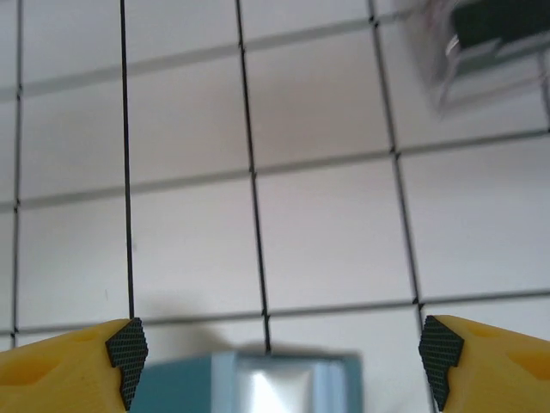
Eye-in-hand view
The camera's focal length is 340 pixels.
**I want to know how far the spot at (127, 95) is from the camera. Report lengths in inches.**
Roughly 10.7 in

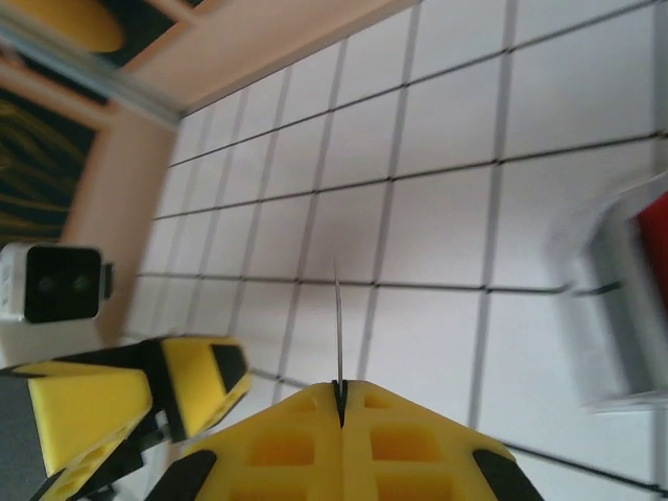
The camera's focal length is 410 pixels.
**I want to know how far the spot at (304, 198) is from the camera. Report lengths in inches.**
Roughly 18.2 in

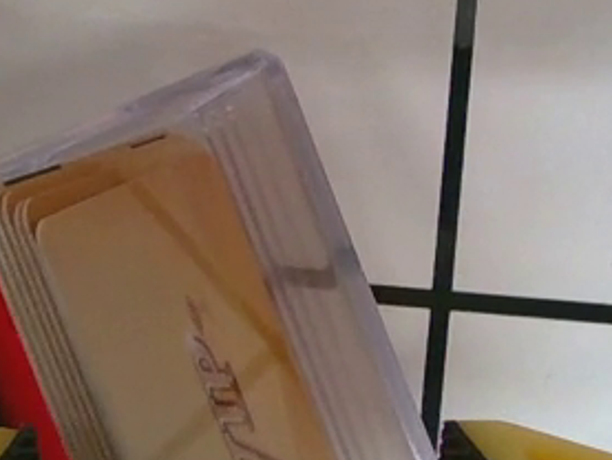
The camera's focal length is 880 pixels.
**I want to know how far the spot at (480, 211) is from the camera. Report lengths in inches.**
Roughly 7.0 in

